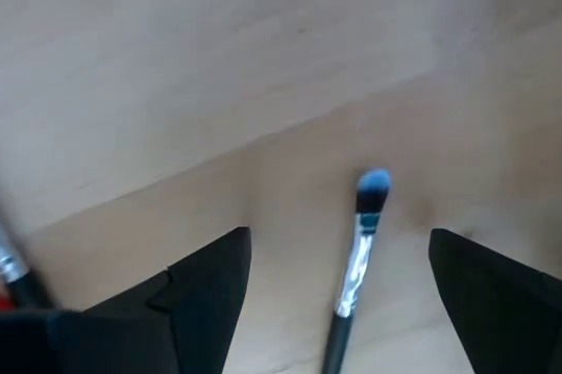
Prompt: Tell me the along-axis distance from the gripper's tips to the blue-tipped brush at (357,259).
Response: 0.2 inches

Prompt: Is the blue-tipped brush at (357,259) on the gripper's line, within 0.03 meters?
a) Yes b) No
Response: a

